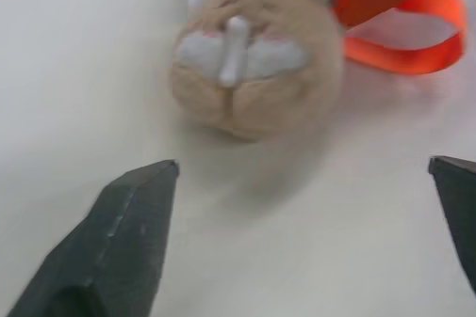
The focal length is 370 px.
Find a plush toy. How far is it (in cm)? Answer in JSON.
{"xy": [257, 70], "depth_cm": 13.2}
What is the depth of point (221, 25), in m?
0.135
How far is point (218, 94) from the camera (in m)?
0.138
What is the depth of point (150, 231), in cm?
7.7
